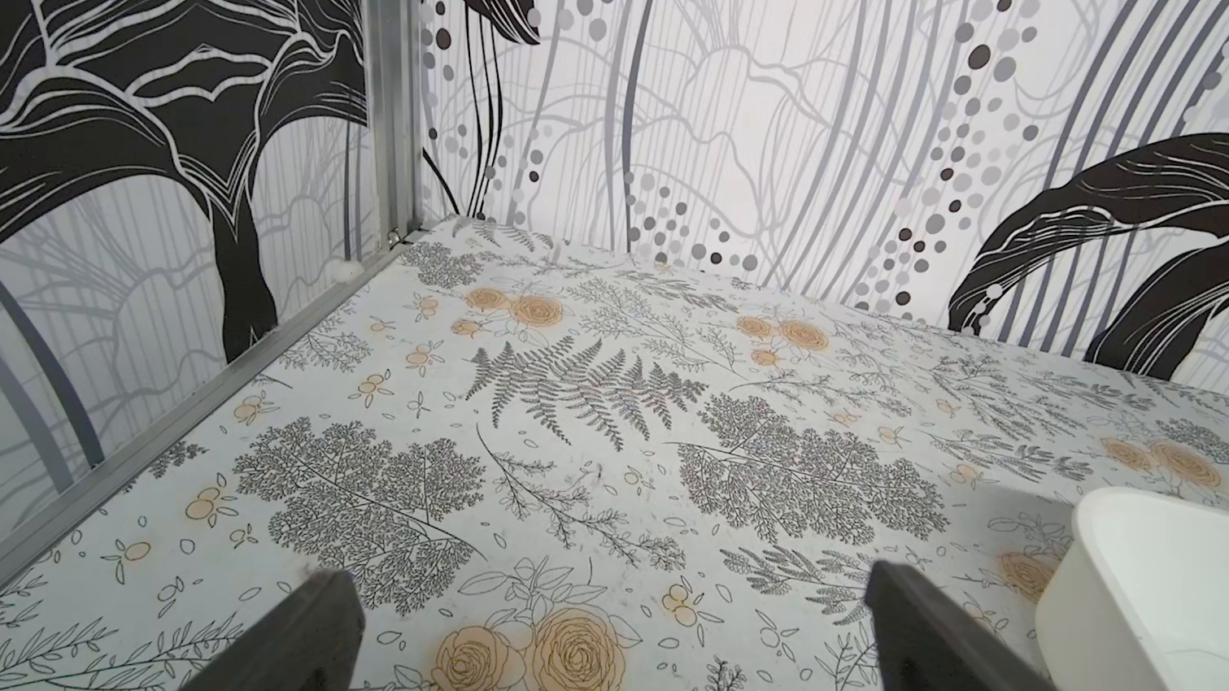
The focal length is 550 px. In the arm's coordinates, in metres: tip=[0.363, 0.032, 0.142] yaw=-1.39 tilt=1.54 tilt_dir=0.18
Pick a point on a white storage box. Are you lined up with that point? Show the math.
White storage box: at (1207, 616)
Where the gripper would land if it went straight down: below the image
Error right in the image ≈ 0.306 m
Error up in the image ≈ 0.095 m
Image right, in the arm's axes = (cos(yaw), sin(yaw)) = (cos(-1.39), sin(-1.39)) = (0.180, -0.984)
Image up, in the arm's axes = (-sin(yaw), cos(yaw)) = (0.984, 0.180)
Move = error right × image right + error up × image up = 0.306 × (0.180, -0.984) + 0.095 × (0.984, 0.180) = (0.149, -0.284) m
Goal = tip + move = (0.363, 0.032) + (0.149, -0.284) = (0.512, -0.252) m
Length of the move = √(0.149² + (-0.284)²) = 0.321 m
Lined up (within 0.02 m)? 0.321 ≥ 0.02, so no
